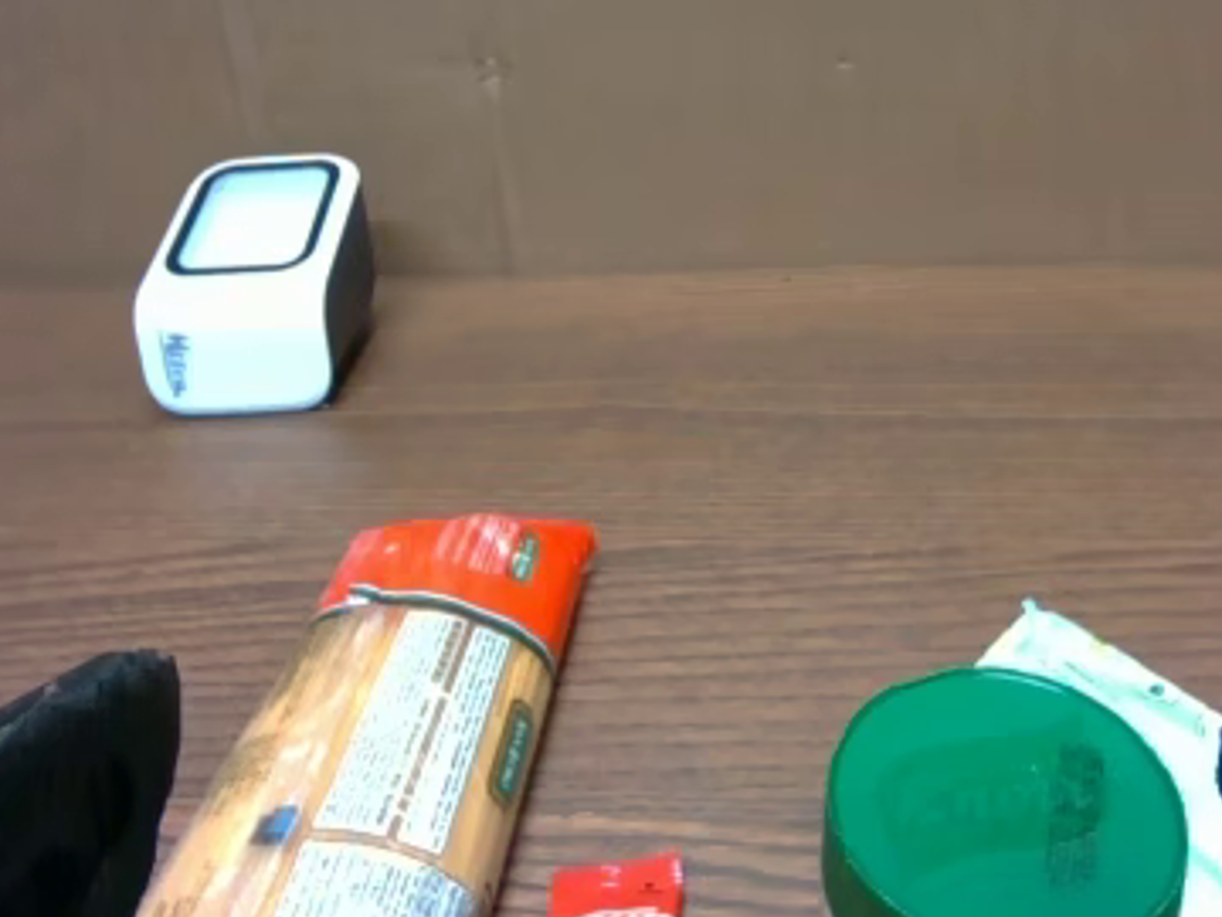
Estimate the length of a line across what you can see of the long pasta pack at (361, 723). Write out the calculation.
True size ≈ 7.7 cm
Edges: (265, 696), (526, 770)
Apparent size = √((526 − 265)² + (770 − 696)²) = 271 px
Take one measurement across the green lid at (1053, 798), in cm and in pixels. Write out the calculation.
True size ≈ 6.3 cm
Edges: (829, 798), (1179, 798)
Apparent size = 1179 − 829 = 350 px
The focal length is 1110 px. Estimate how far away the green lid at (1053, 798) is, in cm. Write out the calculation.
Depth = focal length × true size / apparent size = 1110 × 6.3 / 350 = 20.0 cm
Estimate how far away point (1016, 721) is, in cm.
21.7
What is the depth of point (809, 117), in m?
0.603
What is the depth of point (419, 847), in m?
0.261
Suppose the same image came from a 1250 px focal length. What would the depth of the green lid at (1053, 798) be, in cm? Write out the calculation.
Depth = focal length × true size / apparent size = 1250 × 6.3 / 350 = 22.5 cm
